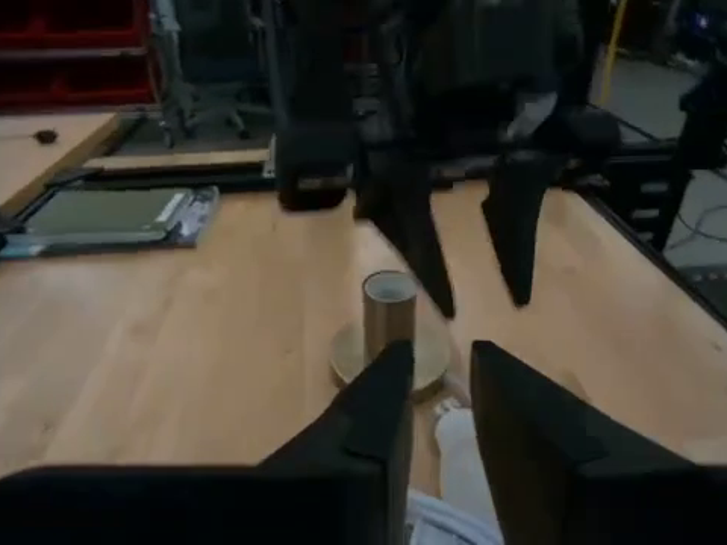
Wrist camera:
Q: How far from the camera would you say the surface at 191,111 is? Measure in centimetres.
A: 347.0 cm
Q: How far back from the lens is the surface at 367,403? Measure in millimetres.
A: 74 mm
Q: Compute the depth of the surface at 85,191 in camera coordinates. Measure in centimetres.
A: 66.8 cm
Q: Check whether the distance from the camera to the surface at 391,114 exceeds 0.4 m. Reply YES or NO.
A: NO
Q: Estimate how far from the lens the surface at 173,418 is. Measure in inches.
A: 14.2 in
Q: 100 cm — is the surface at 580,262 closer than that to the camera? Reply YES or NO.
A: YES
